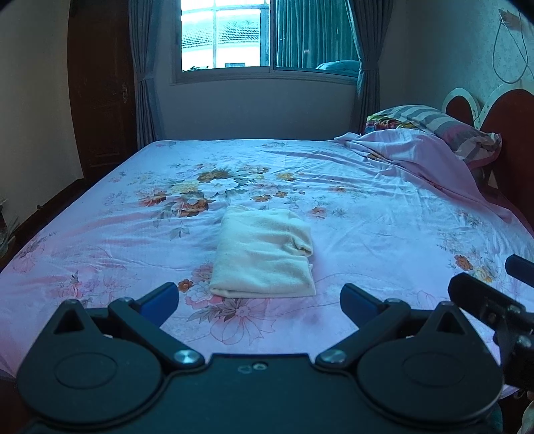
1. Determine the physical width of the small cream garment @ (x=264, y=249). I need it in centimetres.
Approximately 19.2 cm.
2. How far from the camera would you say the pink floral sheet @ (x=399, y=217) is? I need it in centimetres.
65.5 cm, roughly.
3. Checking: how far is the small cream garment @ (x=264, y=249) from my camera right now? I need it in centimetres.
I'd say 49.4 cm.
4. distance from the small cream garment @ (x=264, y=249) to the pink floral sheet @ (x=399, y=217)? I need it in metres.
Straight line: 0.441 m.
